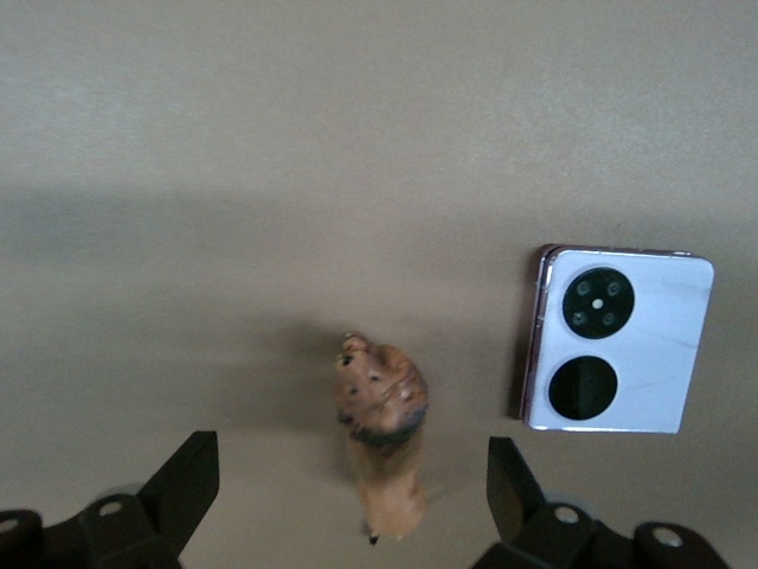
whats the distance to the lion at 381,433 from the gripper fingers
approximately 23mm

